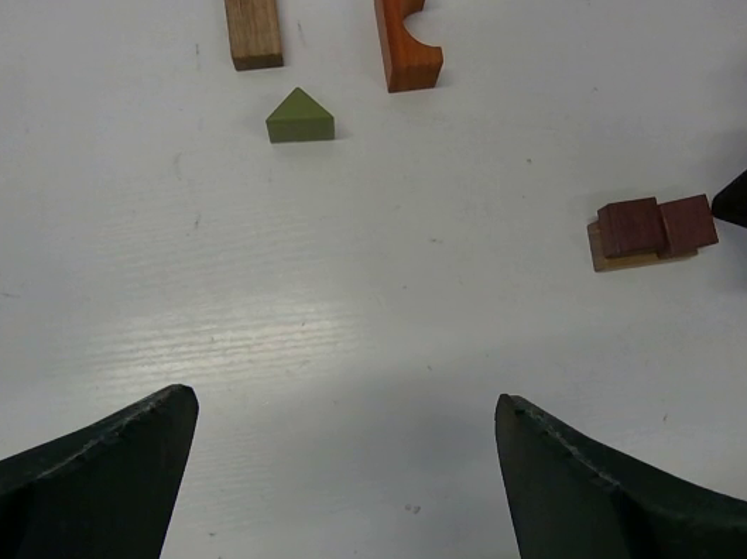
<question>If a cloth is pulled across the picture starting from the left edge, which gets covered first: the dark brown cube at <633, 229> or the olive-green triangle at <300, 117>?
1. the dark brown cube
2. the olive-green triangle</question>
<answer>2</answer>
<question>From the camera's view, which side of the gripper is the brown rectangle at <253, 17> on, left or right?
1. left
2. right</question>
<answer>1</answer>
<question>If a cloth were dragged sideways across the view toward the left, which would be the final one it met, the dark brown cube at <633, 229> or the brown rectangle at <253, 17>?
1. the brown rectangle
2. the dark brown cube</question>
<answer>1</answer>
